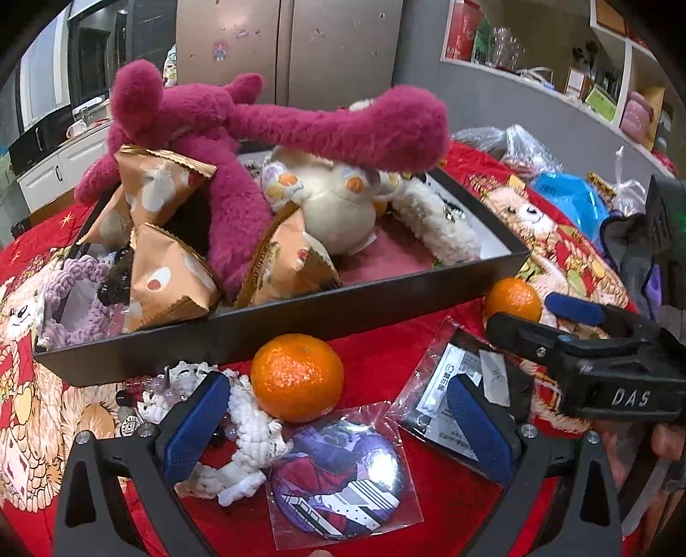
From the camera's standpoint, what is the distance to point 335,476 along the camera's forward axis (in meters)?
0.089

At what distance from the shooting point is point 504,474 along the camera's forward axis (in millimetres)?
54

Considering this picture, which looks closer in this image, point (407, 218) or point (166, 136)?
point (166, 136)

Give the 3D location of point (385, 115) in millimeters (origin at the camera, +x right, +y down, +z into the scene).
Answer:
(21, -78, 93)

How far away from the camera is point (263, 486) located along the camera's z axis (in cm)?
8.4

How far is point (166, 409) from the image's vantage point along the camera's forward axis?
0.091 meters

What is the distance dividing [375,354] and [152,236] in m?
0.120

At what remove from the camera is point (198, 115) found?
0.109 m

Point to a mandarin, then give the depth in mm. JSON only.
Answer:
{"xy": [297, 377], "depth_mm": 93}

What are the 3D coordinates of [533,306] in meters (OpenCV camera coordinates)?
(0.115, 0.007, 0.124)

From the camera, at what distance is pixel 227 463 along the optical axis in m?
0.087

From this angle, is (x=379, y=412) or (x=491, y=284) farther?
(x=491, y=284)

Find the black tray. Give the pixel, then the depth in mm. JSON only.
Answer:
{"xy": [275, 319], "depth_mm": 104}

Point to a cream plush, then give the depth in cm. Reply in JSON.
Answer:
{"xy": [339, 206], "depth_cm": 12.3}

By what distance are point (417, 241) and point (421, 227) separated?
0.023m

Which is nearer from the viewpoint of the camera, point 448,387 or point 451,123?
point 448,387

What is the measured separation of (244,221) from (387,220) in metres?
0.119

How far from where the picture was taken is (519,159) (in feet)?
1.172

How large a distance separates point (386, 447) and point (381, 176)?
14.4 cm

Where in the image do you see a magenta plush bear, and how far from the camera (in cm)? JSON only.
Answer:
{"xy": [240, 124], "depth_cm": 12.9}

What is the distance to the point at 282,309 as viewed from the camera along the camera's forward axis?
0.100 m
